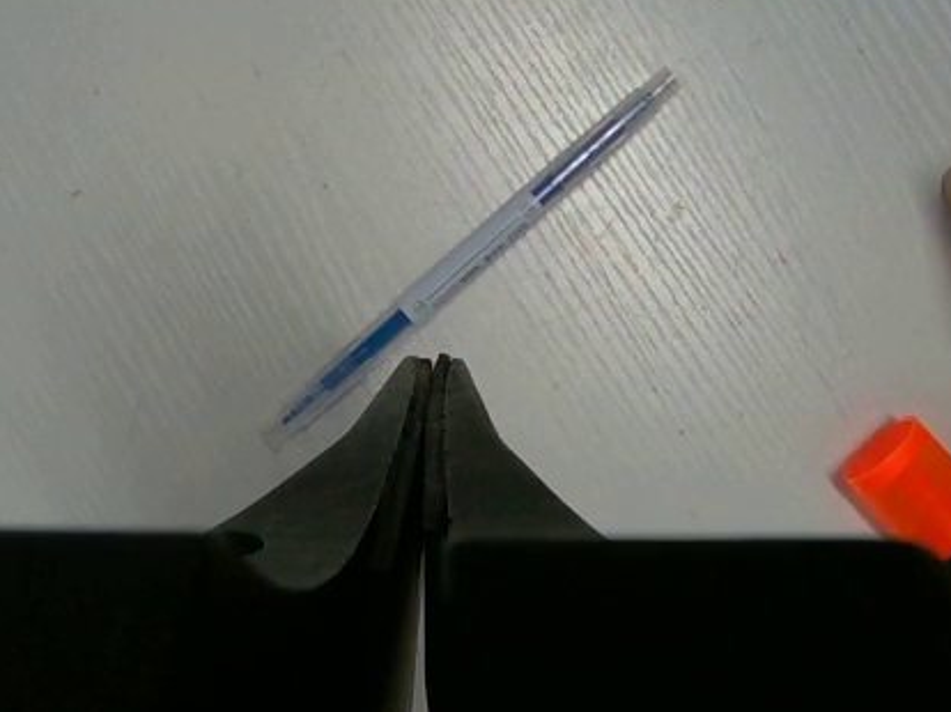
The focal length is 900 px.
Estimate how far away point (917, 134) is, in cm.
25.7
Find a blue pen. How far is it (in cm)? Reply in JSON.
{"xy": [483, 249], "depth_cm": 25.5}
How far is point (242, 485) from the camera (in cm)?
25.5
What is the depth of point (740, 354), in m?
0.26
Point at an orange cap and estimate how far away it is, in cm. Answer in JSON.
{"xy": [919, 485], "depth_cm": 24.1}
